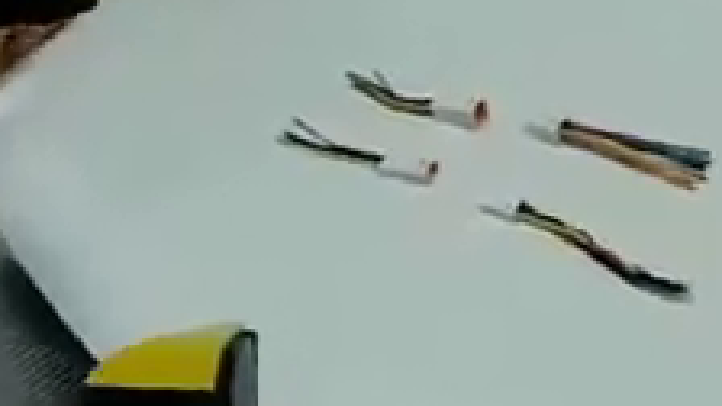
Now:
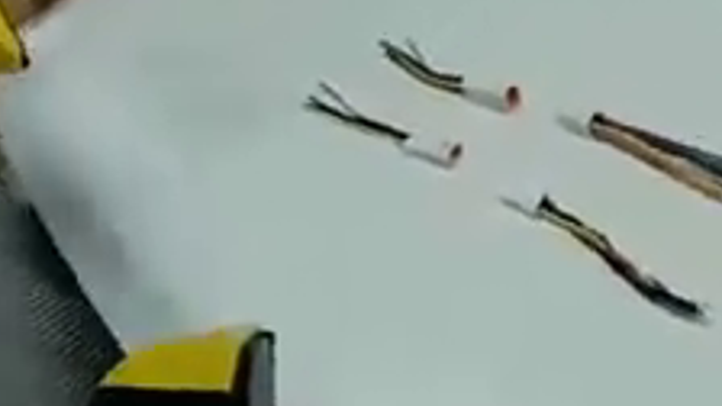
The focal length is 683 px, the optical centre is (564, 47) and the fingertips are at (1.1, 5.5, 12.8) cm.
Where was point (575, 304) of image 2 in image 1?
[558, 300]
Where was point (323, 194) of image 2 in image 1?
[304, 221]
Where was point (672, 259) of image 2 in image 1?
[654, 249]
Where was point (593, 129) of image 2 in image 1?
[562, 135]
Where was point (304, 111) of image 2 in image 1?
[279, 145]
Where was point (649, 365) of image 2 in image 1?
[636, 351]
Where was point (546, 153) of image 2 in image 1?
[519, 161]
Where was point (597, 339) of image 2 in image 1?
[582, 331]
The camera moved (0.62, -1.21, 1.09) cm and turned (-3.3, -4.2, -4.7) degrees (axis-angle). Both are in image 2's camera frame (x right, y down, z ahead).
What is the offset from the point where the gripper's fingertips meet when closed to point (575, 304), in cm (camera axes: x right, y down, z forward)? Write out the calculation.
Same point in image 1: (558, 300)
Lens distortion: small
Corrected for the turn = (558, 300) rotated by (3.3, 4.2, 4.7) degrees = (589, 257)
Parallax in y = 257 - 304 = -47 px
Pixels from centre = 257 - 47 = 210 px
Depth = (focal length * move down - pixels from centre * move ahead) / parallax = (683 * (-1.21) - 210 * 1.09) / (-47) = (-826.43 - 228.9) / (-47) = -1055.33 / (-47) = 22.5 cm
Right of the camera: about 0.4 cm
Down from the camera: about 9.0 cm
Offset = (right, down, depth) - fingertips = (0.4, 9.0, 22.5) - (1.1, 5.5, 12.8) = (-0.7, 3.5, 9.7) cm
Between the fingers? no
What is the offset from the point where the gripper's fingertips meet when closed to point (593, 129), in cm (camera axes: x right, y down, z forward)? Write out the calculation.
Same point in image 1: (562, 135)
Lens distortion: small
Corrected for the turn = (562, 135) rotated by (3.3, 4.2, 4.7) degrees = (606, 97)
Parallax in y = 97 - 129 = -32 px
Pixels from centre = 97 - 47 = 50 px
Depth = (focal length * move down - pixels from centre * move ahead) / parallax = (683 * (-1.21) - 50 * 1.09) / (-32) = (-826.43 - 54.5) / (-32) = -880.93 / (-32) = 27.5 cm
Right of the camera = (x - centre x) * depth / focal length = (593 - 564) * 27.5 / 683 = 1.2 cm
Down from the camera = (y - centre y) * depth / focal length = (129 - 47) * 27.5 / 683 = 3.3 cm
Offset = (right, down, depth) - fingertips = (1.2, 3.3, 27.5) - (1.1, 5.5, 12.8) = (0.1, -2.2, 14.7) cm
Between the fingers? no
